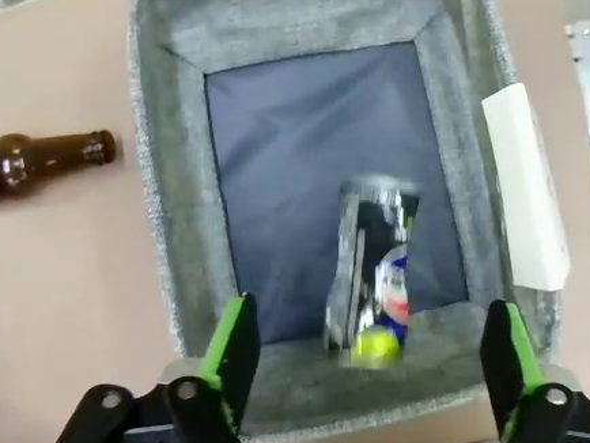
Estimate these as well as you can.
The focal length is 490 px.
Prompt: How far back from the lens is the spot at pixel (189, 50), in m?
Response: 0.34

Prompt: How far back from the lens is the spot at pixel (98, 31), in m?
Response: 0.38

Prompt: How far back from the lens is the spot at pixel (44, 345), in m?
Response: 0.38

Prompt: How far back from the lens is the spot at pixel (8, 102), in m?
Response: 0.39

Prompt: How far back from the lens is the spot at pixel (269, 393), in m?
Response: 0.31

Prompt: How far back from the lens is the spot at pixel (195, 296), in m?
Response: 0.30

